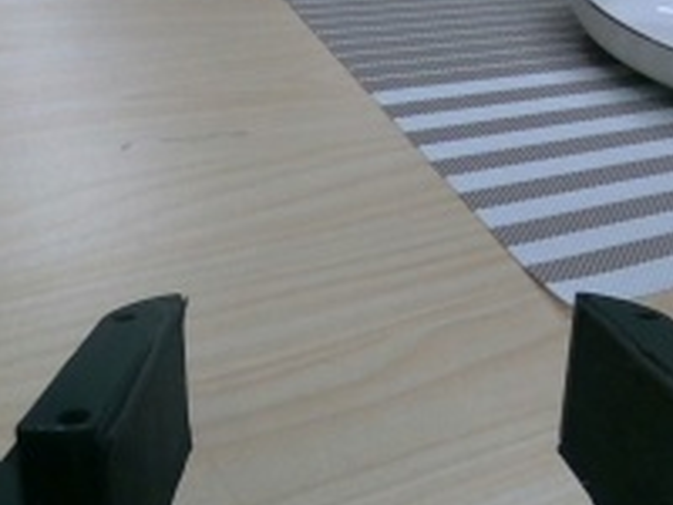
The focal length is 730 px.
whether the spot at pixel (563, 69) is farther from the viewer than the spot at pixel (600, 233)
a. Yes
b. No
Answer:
a
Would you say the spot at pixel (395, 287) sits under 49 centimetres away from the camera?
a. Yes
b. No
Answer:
a
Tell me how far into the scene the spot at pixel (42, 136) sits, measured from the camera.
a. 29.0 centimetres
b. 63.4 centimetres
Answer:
a
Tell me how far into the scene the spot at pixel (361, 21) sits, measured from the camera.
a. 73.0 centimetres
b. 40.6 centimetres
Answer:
b
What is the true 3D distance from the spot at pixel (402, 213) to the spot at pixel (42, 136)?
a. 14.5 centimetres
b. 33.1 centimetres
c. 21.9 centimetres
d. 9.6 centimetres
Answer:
a
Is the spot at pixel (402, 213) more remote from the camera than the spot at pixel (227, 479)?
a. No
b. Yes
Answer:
b
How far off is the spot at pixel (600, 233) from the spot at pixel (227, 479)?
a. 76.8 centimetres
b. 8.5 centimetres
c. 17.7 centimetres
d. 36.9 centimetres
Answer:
c
